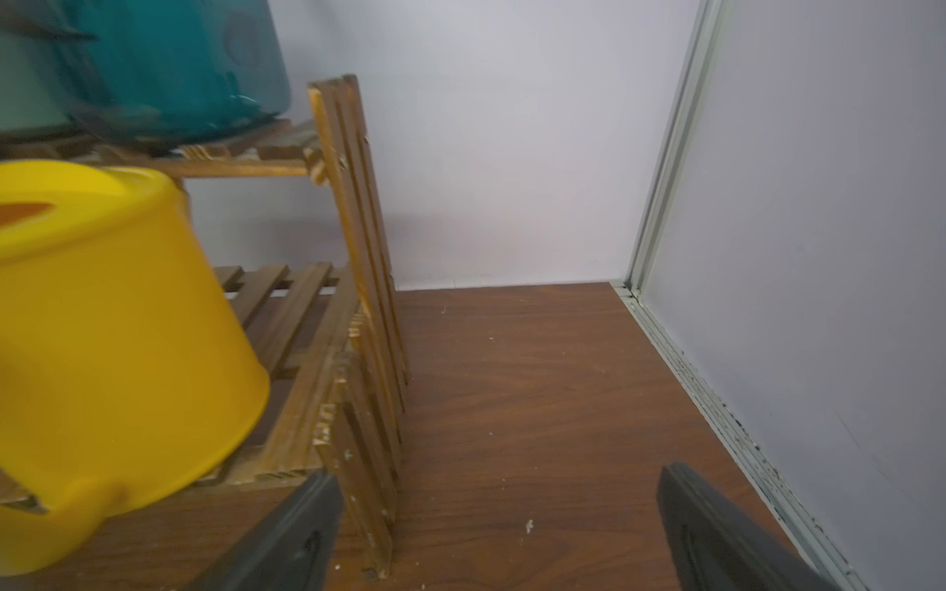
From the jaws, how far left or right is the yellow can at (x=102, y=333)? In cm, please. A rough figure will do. 14 centimeters to the left
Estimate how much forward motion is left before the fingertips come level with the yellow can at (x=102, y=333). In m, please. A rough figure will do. approx. 0.04 meters
